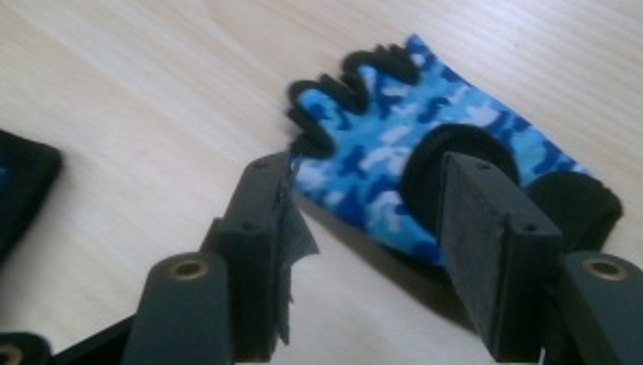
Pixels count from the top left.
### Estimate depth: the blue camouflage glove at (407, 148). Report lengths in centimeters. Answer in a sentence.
The estimated depth of the blue camouflage glove at (407, 148) from the camera is 17.4 cm.

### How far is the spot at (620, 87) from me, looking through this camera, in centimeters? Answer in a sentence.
Looking through the camera, the spot at (620, 87) is about 21.5 cm away.

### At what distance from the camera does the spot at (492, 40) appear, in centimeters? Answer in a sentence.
The depth of the spot at (492, 40) is 22.3 cm.

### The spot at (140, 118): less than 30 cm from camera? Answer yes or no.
Yes

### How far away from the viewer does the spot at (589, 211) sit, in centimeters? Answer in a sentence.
The distance between the lens and the spot at (589, 211) is 15.2 cm.

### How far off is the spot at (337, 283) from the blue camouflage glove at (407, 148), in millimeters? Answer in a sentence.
As the crow flies, the blue camouflage glove at (407, 148) to the spot at (337, 283) is 55 mm.

